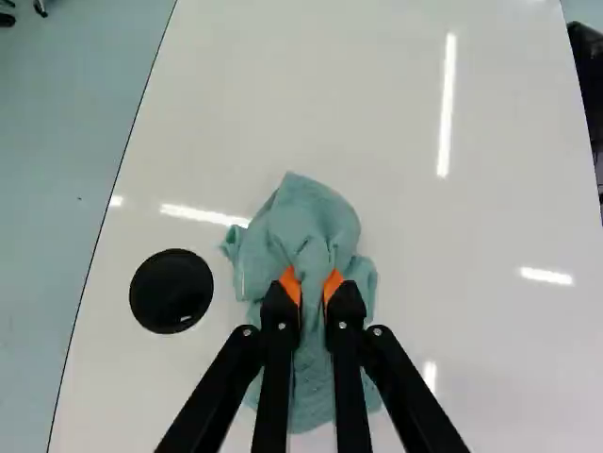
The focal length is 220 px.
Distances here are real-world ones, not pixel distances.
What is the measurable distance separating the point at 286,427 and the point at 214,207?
0.763 ft

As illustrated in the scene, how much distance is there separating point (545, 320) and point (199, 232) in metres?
0.40

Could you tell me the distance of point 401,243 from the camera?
0.26m

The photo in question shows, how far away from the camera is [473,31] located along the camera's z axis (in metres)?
0.32

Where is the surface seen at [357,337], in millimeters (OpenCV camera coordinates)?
(26, 54, 121)

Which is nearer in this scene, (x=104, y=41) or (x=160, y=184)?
(x=160, y=184)

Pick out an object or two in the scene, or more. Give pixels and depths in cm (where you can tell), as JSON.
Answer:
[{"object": "bench", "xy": [377, 113], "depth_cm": 28.8}, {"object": "black disc", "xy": [171, 292], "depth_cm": 24.4}, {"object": "green towel", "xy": [316, 220]}]

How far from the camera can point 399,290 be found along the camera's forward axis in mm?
248

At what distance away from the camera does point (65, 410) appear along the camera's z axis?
0.727 ft

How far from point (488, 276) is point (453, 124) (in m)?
0.20

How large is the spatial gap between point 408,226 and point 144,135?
34.2 cm

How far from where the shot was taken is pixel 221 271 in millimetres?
250

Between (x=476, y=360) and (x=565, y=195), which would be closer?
(x=476, y=360)

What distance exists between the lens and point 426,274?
25.2 cm

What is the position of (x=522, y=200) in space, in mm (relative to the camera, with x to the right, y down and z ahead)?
(261, -44, 269)

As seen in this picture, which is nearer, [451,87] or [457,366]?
[457,366]

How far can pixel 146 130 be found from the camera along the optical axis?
0.28 meters

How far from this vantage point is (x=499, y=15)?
0.32 meters
